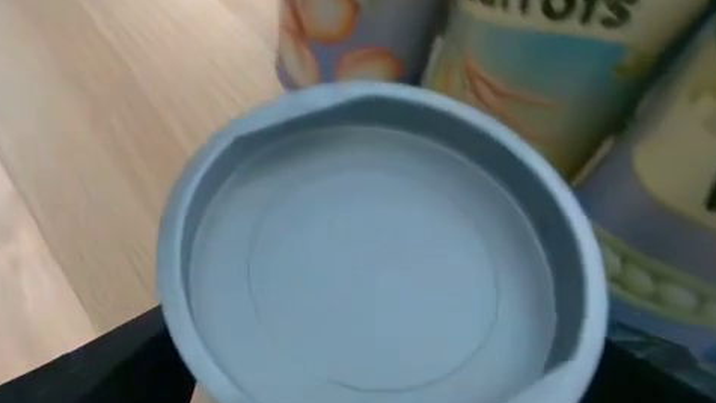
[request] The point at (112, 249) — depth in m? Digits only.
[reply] 0.155
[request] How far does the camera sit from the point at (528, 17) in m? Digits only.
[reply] 0.126
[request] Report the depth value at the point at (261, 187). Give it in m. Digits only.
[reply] 0.080
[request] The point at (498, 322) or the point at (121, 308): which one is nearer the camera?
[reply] point at (498, 322)
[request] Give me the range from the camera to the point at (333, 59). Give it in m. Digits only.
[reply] 0.179
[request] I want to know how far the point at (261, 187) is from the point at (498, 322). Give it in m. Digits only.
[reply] 0.043
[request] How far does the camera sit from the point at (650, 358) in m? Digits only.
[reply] 0.075
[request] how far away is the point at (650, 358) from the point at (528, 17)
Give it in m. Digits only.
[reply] 0.086
